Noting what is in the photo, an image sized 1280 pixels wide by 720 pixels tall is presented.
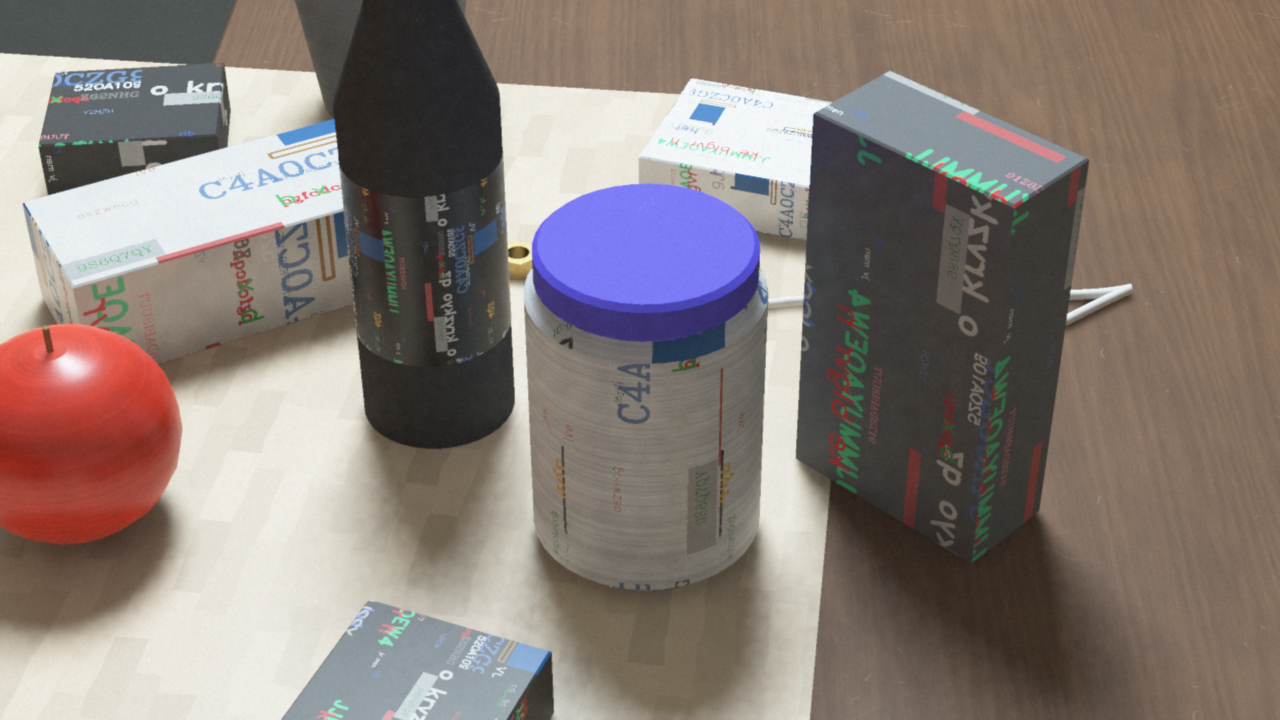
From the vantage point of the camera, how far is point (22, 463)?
0.733 m

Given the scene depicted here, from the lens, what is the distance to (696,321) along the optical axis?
689mm

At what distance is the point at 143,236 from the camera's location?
85.5 cm

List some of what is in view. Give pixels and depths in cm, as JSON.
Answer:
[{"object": "box", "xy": [738, 152], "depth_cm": 94.3}]

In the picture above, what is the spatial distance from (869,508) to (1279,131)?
34.9 cm

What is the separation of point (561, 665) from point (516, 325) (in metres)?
0.200

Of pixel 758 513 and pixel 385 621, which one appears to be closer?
pixel 385 621

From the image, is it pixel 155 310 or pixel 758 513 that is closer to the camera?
pixel 758 513

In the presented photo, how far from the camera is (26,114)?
102.9 cm

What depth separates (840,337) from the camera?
76.6 cm

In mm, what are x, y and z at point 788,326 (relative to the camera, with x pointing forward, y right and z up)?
(886, 62, 14)

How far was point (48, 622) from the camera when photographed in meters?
0.747

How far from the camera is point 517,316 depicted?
89.3 cm

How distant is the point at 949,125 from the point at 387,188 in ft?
0.649

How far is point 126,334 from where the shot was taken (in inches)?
33.51

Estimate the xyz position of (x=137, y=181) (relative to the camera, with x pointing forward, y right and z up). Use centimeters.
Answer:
(88.8, -21.0, 7.5)

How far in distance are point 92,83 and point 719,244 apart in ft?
1.357

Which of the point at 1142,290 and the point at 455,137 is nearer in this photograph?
the point at 455,137
